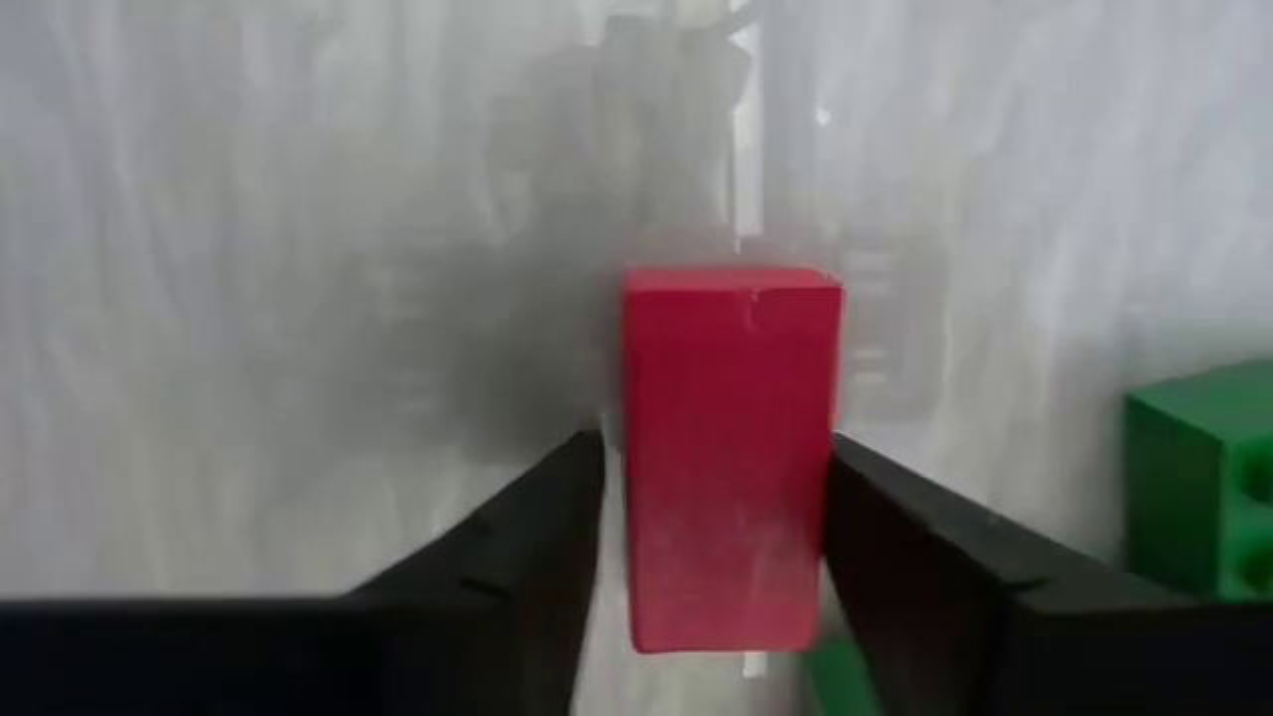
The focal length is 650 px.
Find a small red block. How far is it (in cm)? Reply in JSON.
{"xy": [730, 329], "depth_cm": 8.3}
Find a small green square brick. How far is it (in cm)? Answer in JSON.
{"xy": [1196, 418], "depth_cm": 10.0}
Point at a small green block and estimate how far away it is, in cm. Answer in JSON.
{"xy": [832, 663], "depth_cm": 11.8}
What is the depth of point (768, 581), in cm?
9.2
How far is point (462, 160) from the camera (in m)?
0.091
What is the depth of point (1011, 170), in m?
0.094
